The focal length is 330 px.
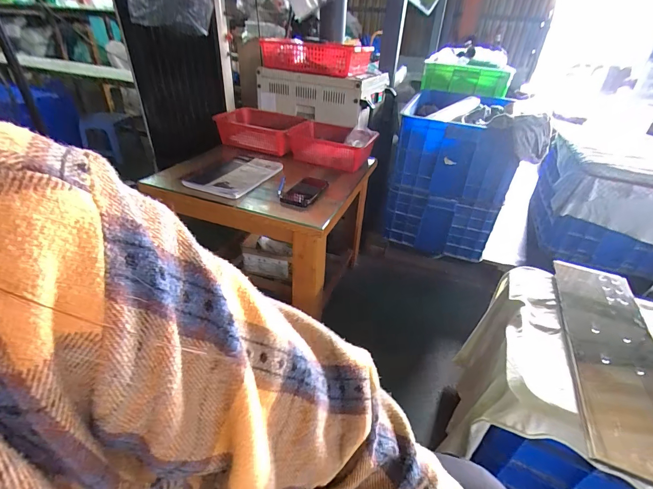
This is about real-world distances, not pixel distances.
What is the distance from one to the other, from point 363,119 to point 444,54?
102.5cm

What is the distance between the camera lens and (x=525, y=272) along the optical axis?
2.611 feet

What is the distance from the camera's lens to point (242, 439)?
0.578ft

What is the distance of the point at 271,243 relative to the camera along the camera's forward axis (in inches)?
51.16

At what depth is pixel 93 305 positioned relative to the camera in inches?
4.85

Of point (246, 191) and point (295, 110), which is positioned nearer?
point (246, 191)

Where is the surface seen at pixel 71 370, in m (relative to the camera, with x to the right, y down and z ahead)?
(-0.103, 0.051, 0.133)

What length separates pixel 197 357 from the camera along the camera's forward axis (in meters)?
0.168

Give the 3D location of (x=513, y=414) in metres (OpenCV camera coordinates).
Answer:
(0.306, 0.277, 0.538)

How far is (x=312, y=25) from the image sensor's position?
1715 mm

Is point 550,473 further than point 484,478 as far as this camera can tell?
Yes

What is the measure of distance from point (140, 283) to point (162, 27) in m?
1.536

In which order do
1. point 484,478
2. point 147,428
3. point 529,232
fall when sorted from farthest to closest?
1. point 529,232
2. point 484,478
3. point 147,428

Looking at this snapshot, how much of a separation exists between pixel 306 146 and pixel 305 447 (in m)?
1.000

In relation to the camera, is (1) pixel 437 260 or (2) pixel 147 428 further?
(1) pixel 437 260

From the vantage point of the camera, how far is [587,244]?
1.250 meters

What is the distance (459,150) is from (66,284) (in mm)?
1114

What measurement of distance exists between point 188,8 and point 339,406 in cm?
147.2

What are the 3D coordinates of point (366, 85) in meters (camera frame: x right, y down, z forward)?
(0.144, -0.574, 1.189)

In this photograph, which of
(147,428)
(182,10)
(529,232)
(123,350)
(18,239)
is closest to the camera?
(18,239)

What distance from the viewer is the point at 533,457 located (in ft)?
1.911

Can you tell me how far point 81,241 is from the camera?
0.121 meters

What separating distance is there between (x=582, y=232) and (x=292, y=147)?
3.671 feet
